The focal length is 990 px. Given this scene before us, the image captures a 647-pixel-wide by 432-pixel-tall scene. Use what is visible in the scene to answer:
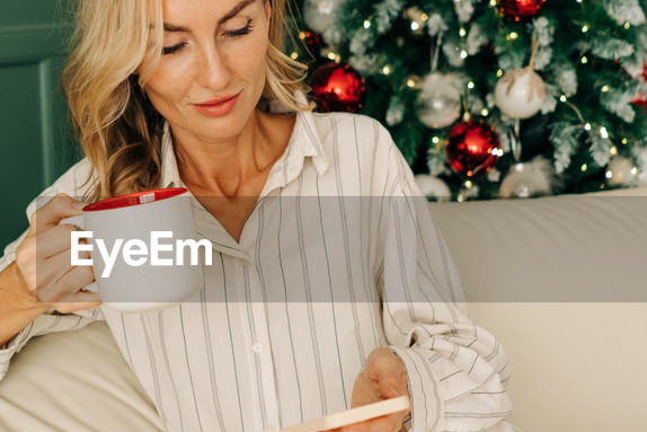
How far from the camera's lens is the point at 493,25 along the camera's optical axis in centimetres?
228

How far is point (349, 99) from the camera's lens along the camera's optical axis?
89.9 inches

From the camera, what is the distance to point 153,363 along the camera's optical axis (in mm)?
1287

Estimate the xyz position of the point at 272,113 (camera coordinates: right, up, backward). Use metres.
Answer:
(-0.08, 0.15, -1.48)

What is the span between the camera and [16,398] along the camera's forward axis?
121cm

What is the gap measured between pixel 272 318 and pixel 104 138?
0.36 m

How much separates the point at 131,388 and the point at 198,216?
27 cm

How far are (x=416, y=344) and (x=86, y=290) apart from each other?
1.40 feet

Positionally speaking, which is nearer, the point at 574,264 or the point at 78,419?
the point at 78,419

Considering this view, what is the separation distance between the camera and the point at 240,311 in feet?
4.12

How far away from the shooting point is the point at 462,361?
4.13 ft

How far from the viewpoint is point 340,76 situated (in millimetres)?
2280

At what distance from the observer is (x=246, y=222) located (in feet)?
4.36

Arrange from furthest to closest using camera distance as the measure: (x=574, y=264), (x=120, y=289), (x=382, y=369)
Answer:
(x=574, y=264) > (x=382, y=369) > (x=120, y=289)

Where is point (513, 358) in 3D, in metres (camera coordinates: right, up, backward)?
(0.30, -0.23, -1.61)

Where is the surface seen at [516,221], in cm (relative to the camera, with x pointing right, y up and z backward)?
(33, -1, -174)

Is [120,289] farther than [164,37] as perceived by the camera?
No

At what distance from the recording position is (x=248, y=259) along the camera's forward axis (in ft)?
4.14

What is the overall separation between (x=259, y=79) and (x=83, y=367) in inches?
17.8

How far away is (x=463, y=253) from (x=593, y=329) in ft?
0.84

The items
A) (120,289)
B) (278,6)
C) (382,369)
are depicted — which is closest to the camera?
(120,289)

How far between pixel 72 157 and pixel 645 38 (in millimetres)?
1410
